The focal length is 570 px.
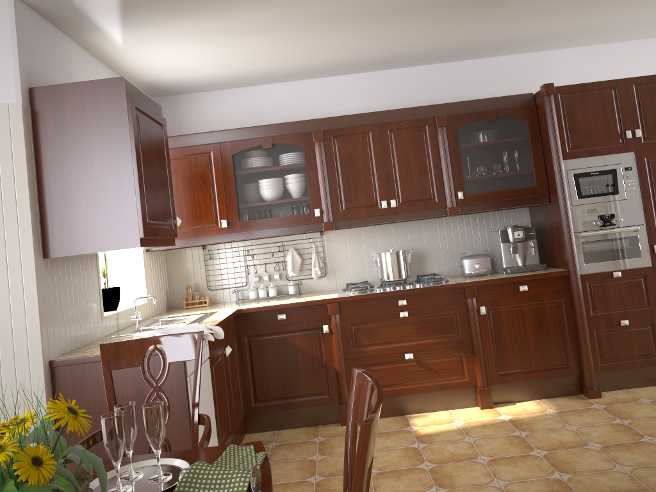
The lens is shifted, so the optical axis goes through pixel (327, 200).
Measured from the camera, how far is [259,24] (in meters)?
3.20

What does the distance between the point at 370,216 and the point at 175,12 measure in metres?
1.79

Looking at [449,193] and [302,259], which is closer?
[449,193]

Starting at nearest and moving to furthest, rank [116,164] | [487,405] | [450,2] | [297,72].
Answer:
[116,164]
[450,2]
[487,405]
[297,72]

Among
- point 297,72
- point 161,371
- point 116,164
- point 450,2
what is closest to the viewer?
point 161,371

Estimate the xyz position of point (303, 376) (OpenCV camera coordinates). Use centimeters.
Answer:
(-16, 114, 368)

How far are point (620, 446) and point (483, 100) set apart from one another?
7.37 feet

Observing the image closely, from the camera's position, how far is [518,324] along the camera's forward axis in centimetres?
368

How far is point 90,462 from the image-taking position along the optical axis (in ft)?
3.17

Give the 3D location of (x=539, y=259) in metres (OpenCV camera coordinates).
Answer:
(1.46, 0.41, 3.93)

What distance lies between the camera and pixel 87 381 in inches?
96.8

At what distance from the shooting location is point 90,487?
1.11 metres

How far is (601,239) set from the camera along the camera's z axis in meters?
3.72

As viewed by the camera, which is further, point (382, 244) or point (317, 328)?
point (382, 244)

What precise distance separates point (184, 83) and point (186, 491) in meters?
3.51

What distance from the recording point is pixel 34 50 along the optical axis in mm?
2676

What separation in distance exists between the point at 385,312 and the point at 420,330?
25 centimetres

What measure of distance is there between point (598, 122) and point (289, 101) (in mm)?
2206

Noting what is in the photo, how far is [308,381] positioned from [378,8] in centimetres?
234

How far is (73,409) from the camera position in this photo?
0.94 metres

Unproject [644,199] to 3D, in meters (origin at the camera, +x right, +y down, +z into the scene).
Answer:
(2.08, -0.01, 3.73)

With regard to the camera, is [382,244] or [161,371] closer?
[161,371]

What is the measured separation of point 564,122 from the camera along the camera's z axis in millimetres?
3777
